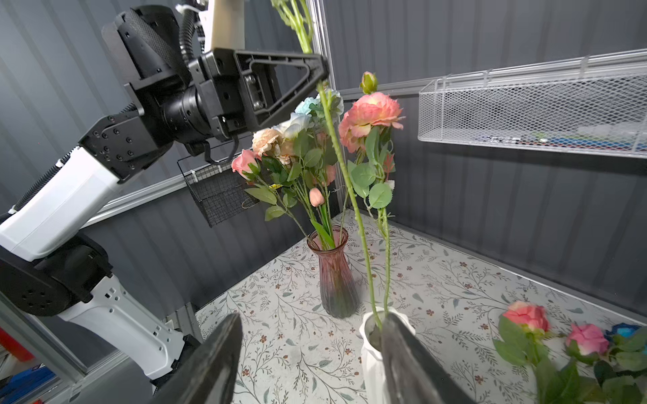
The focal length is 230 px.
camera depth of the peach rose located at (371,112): 29.3 centimeters
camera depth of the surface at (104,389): 57.2 centimeters
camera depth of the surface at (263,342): 58.5 centimeters
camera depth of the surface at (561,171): 48.1 centimeters
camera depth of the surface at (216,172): 69.7 centimeters
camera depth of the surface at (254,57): 19.6 centimeters
